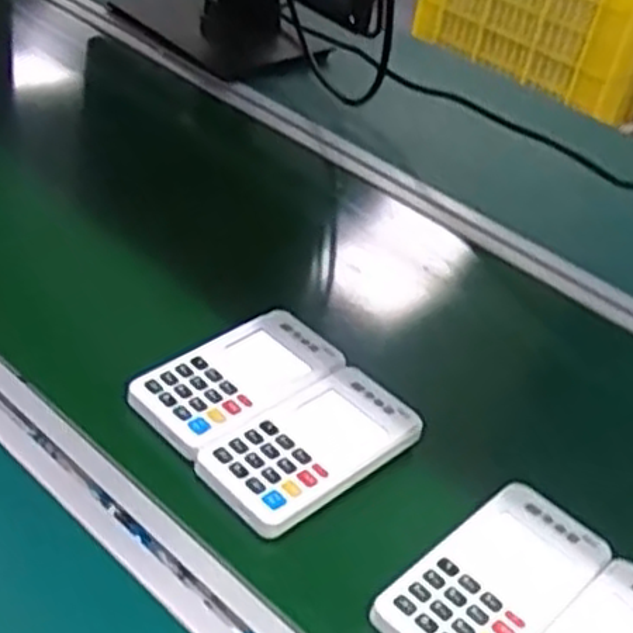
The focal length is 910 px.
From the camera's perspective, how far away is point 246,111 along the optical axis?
3.159ft

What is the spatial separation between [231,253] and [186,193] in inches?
4.27

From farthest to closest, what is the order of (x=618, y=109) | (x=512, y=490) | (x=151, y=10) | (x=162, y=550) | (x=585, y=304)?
(x=618, y=109) > (x=151, y=10) > (x=585, y=304) > (x=512, y=490) > (x=162, y=550)

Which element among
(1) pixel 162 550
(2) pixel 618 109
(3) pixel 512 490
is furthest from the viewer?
(2) pixel 618 109

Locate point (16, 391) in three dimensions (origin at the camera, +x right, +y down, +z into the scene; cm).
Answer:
(-18.9, 4.7, 55.7)

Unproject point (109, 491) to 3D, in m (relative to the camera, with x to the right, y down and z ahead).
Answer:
(-0.120, 0.101, 0.514)

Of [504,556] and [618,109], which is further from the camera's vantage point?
[618,109]

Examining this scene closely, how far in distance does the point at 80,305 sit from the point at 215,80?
284 millimetres

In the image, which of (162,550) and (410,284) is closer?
(162,550)

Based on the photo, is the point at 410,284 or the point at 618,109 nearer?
the point at 410,284

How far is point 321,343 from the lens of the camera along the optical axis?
0.614 metres

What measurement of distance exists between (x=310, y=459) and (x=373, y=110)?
1.478 ft

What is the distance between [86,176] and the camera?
1278 mm

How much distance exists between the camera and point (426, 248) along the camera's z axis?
34.60 inches

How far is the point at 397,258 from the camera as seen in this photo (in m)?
0.893

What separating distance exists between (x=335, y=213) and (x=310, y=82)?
0.190m

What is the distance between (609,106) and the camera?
5.668 feet

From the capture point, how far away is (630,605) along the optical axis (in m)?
0.494

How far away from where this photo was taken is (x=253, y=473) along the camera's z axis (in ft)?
1.710

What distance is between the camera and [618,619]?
485mm

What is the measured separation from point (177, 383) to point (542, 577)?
0.242 meters

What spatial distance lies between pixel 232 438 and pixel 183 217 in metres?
0.497

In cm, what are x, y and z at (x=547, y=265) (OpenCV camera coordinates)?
(19.9, -4.3, 81.8)
